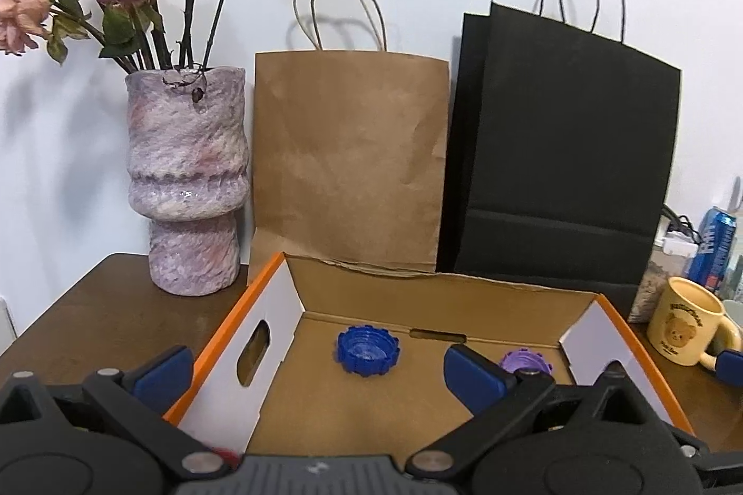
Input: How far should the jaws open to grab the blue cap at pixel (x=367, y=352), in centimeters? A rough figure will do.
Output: 5
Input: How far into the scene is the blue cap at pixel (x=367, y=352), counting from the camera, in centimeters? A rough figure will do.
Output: 32
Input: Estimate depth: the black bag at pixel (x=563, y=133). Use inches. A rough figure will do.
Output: 12
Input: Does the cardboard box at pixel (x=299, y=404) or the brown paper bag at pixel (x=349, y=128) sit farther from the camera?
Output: brown paper bag
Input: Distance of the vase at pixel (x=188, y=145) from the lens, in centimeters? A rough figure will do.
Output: 34
